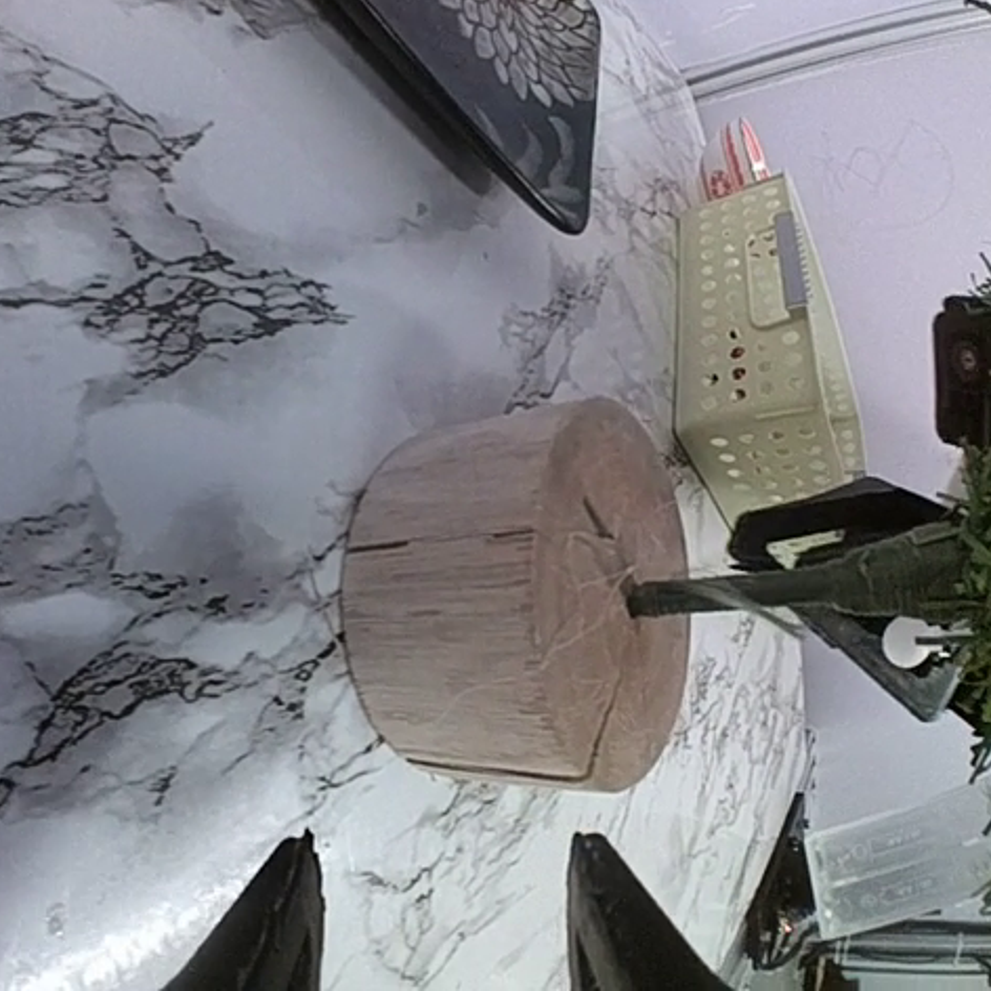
1. How far past the fingertips, in the pointing direction, is the basket at (767, 408)?
(1) 44.7 cm
(2) 24.7 cm
(3) 13.6 cm
(4) 81.1 cm
2
2. Can you tell me the distance from the gripper's fingers to the dark flower-patterned tray at (500, 57)?
(1) 27.1 cm
(2) 55.2 cm
(3) 228.2 cm
(4) 112.2 cm
1
3. State whether the basket at (767, 408) appears left or right of the gripper.
(1) right
(2) left
1
